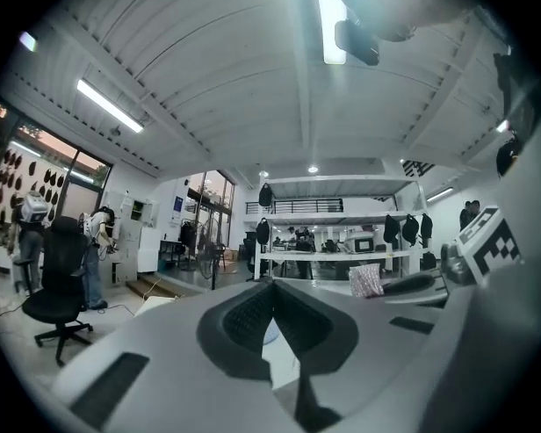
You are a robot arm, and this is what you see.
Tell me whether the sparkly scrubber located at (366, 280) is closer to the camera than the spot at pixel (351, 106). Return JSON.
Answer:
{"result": true}
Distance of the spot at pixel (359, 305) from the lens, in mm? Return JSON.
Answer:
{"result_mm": 57}
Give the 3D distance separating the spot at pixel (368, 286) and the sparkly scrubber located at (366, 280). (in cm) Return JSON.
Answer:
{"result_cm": 0.8}
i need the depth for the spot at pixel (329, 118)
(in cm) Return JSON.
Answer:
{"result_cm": 155.4}
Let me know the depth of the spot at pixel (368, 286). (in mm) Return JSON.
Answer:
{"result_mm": 136}
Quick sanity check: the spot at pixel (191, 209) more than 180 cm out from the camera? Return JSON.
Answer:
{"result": true}
